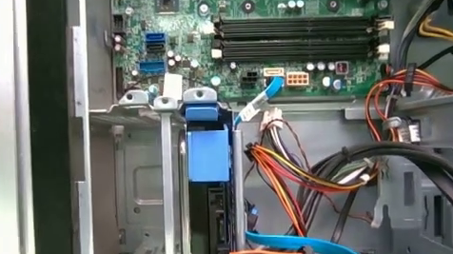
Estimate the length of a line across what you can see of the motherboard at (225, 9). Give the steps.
True size: about 24.7 cm
Endpoints: (113, 9), (389, 9)
Size in pixels = 389 - 113 = 276 px
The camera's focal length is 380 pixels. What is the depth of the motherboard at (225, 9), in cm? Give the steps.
Depth = focal length * true size / size in pixels = 380 * 24.7 / 276 = 34.0 cm
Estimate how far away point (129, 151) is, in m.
0.356
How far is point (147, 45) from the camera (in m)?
0.333
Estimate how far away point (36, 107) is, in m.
0.182
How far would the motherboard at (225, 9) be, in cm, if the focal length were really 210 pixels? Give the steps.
Depth = focal length * true size / size in pixels = 210 * 24.7 / 276 = 18.8 cm
